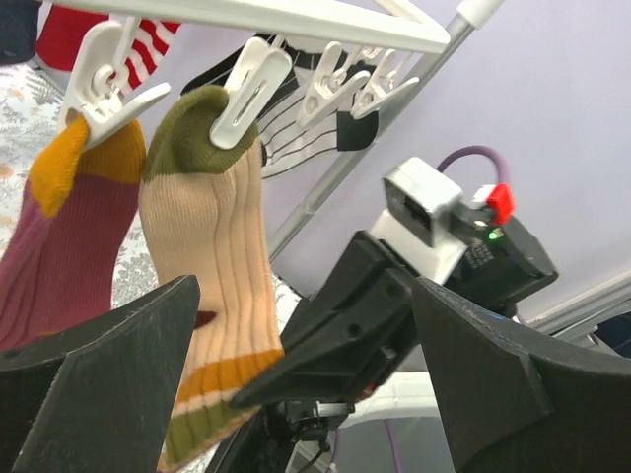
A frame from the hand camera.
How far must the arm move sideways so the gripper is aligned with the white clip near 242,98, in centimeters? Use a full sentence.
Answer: Compared with the fingertips, the white clip near 242,98 sits off to the side by 3.0 cm left.
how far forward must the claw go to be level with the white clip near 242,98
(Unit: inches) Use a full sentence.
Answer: Along where the gripper points, the separation between its tips and the white clip near 242,98 is 3.4 in.
